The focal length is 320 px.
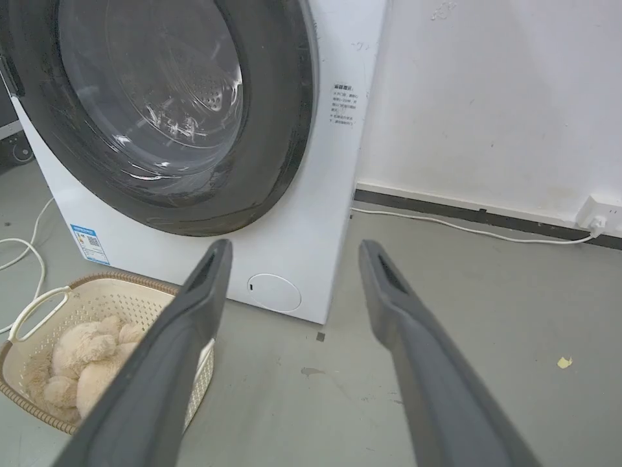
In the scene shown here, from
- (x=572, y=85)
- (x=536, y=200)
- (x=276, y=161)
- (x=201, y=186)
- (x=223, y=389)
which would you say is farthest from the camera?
(x=536, y=200)

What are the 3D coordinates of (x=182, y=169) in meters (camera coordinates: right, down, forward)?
(-0.215, -0.107, 0.518)

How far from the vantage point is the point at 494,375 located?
2.114ft

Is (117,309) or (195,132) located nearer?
(195,132)

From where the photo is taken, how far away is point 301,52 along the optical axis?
329 mm

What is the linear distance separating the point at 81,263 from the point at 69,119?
44.0 cm

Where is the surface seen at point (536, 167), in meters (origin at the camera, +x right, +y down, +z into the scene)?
(0.614, -0.182, 0.899)

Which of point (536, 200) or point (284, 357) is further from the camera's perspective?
point (536, 200)

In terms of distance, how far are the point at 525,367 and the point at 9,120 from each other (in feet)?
5.54

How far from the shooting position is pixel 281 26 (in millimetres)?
323

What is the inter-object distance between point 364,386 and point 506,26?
2.740 ft

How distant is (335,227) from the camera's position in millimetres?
503

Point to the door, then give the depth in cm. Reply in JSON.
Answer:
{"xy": [275, 117], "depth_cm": 38.0}

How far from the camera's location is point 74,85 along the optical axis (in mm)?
470

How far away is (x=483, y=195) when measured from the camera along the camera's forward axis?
984mm

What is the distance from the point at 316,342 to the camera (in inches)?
26.37

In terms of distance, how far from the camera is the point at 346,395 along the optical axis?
590 millimetres

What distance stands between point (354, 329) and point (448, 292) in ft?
0.89
